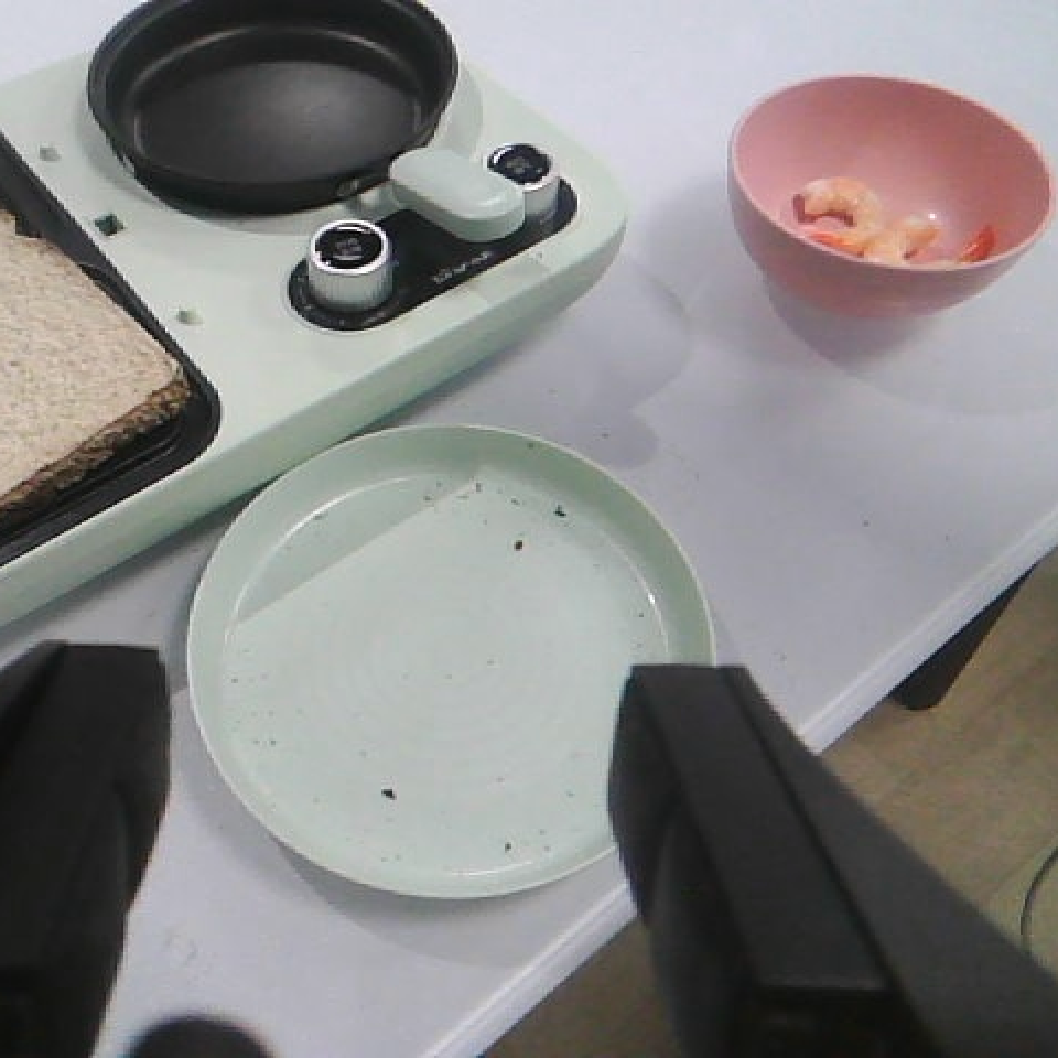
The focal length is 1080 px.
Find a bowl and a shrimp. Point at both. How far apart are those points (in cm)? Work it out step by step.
Bowl: at (940, 155), depth ≈ 50.9 cm
Shrimp: at (832, 197), depth ≈ 52.1 cm
Difference in the image plane ≈ 4.8 cm
Depth difference = 52.1 − 50.9 = 1.2 cm
Distance = √(difference in the image plane² + depth difference²) = √(4.8² + 1.2²) = 4.9 cm
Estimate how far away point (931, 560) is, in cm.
42.1
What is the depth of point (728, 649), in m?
0.400
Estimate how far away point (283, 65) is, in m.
0.530
